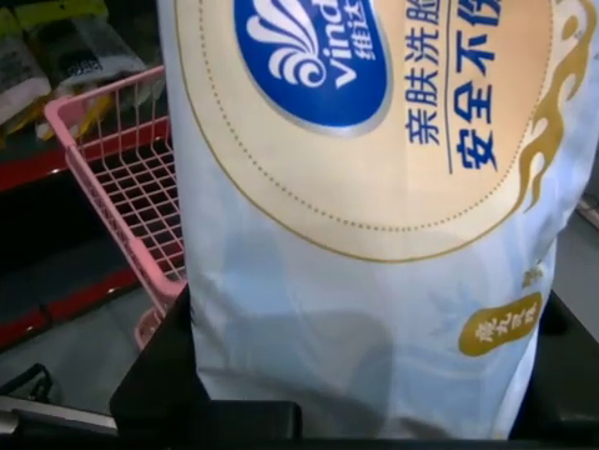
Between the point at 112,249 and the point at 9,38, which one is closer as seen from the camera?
the point at 9,38

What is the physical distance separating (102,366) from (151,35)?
76.4 cm

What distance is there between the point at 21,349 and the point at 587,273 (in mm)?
1741

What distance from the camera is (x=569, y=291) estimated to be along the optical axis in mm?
1353

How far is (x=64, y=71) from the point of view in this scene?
0.728 m

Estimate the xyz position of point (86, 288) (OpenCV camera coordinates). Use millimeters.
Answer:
(-513, 152, 1014)

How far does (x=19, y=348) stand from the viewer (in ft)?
3.249

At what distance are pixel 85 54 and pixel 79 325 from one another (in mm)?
643

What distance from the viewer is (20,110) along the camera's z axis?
2.343 feet

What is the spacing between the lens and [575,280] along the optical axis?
1.386 m

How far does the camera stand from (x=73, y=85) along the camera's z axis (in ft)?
2.385

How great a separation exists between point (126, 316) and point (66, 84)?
587mm

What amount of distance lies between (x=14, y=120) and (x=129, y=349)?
579mm

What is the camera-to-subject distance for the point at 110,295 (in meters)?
1.053

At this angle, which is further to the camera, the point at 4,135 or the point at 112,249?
the point at 112,249

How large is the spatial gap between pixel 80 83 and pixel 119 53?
91 mm

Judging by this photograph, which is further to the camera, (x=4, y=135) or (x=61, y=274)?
(x=61, y=274)

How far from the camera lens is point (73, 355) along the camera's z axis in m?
1.004

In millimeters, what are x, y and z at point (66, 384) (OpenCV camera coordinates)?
(-538, 369, 975)

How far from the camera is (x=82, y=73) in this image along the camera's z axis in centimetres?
72.8

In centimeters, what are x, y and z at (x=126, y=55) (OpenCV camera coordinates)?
(-31.8, -31.2, 76.8)
